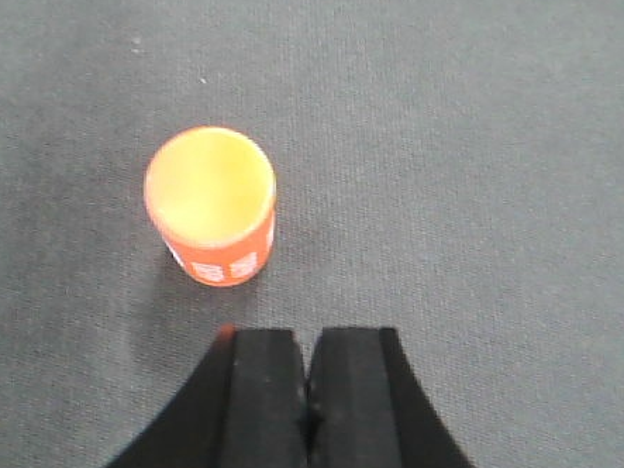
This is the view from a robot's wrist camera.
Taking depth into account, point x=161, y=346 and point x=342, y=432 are 0.23 m apart.
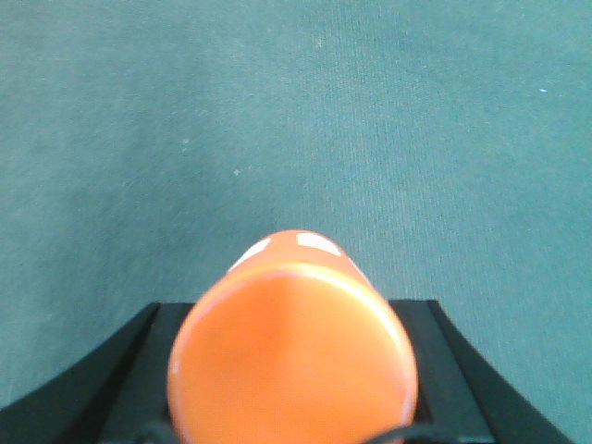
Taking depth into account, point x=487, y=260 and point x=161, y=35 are 0.26 m apart.
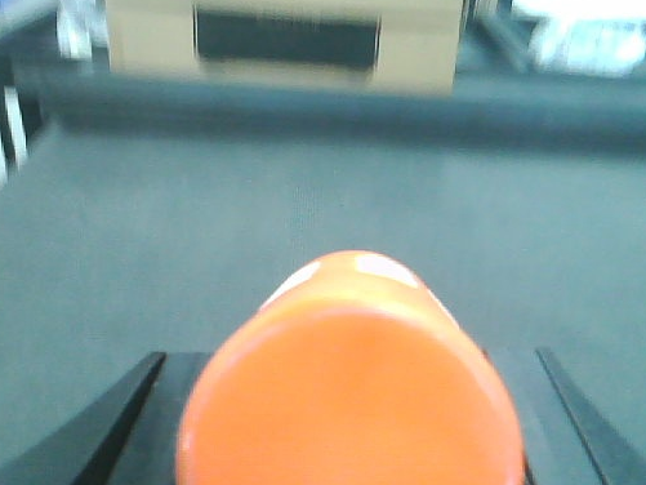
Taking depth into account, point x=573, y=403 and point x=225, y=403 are 0.05 m apart.
